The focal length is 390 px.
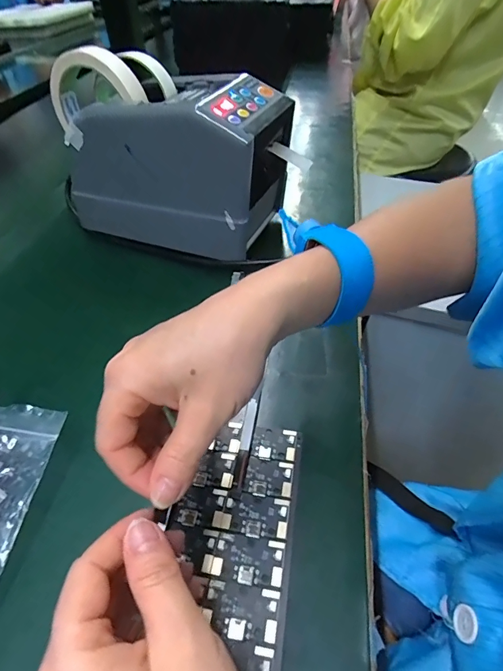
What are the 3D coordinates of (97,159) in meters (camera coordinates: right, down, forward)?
(-0.141, -0.160, 0.359)

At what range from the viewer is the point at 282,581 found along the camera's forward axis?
19.4 centimetres

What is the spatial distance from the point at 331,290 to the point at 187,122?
8.13 inches

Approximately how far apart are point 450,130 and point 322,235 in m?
0.973

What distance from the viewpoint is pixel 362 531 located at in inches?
8.28

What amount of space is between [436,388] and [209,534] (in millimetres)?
552

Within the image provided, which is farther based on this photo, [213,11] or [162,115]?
[213,11]

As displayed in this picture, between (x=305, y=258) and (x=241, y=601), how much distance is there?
16.6 cm

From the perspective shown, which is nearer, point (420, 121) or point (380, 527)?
point (380, 527)

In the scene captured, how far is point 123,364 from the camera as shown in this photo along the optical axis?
6.09 inches

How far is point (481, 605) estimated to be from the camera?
241mm

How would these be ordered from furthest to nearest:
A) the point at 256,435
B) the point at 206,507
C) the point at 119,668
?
the point at 256,435
the point at 206,507
the point at 119,668

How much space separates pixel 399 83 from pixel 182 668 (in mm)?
1046

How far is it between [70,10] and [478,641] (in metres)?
1.930

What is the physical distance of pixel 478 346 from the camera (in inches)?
8.09

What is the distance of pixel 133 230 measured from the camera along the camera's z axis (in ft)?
1.291

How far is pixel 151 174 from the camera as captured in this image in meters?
0.347

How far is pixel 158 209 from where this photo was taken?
36.6 centimetres

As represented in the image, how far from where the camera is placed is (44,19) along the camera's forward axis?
1.415 meters

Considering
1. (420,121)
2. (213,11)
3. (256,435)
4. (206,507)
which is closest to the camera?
(206,507)

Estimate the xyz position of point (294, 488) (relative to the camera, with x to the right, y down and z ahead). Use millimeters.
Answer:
(25, 88, 227)

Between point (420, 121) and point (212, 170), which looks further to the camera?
point (420, 121)

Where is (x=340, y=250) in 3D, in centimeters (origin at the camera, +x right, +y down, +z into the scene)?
(4.1, -3.9, 18.0)
